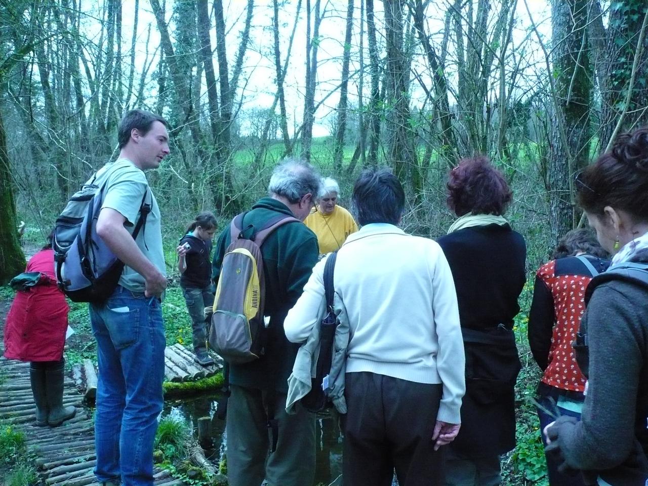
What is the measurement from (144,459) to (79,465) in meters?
1.14

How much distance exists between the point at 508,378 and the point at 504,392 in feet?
0.25

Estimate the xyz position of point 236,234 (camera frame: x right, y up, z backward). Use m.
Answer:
(-0.48, 0.05, -2.97)

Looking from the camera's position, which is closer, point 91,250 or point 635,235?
point 635,235

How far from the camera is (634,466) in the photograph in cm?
145

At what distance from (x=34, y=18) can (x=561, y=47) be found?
331 inches

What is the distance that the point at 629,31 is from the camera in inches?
167

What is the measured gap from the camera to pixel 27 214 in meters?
16.9

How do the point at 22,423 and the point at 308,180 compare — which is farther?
the point at 22,423

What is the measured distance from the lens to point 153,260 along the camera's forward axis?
3139mm

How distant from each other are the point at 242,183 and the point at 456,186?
13199 millimetres

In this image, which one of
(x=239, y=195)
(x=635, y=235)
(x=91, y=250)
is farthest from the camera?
(x=239, y=195)

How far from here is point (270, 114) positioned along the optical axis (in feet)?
55.7

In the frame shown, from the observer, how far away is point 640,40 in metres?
3.96

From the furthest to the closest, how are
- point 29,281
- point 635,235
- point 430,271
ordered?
1. point 29,281
2. point 430,271
3. point 635,235

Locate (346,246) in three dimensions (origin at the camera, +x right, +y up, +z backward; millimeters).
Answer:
(98, -17, -2416)

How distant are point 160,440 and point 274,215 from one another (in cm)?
291

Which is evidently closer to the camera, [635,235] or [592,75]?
[635,235]

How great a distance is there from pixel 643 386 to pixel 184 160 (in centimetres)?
1498

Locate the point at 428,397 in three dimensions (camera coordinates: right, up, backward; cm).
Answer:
(43, -64, -225)

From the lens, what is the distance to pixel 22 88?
11320 millimetres

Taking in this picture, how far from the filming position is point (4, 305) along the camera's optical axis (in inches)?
372

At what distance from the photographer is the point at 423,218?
276 inches
